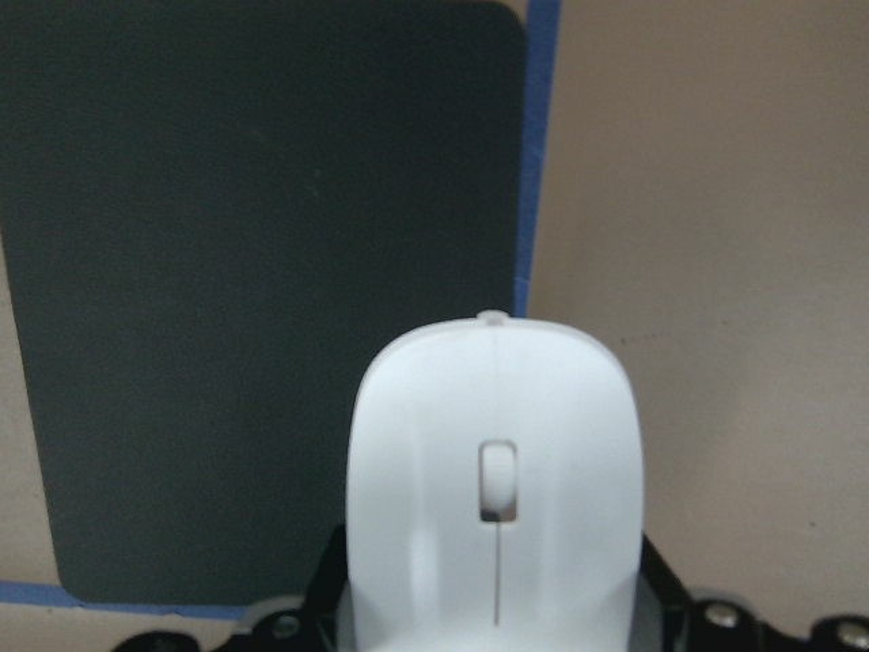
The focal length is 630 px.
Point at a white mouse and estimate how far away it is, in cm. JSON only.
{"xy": [496, 465], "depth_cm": 12.8}
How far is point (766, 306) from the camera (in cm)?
21.3
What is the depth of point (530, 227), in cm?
20.5
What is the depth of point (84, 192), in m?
0.199
